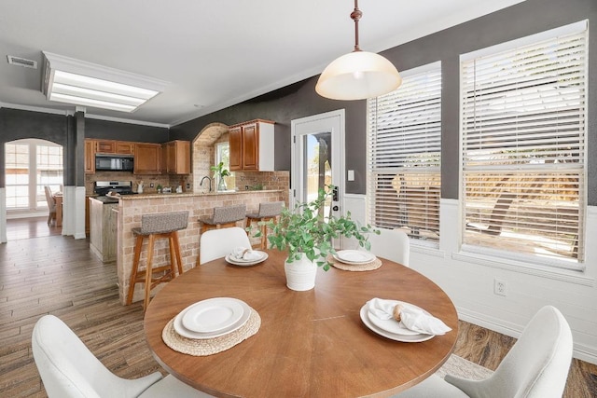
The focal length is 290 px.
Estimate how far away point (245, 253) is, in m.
1.669
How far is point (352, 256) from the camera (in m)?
1.667
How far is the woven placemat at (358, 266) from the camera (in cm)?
157.4
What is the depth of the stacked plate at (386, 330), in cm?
89.4
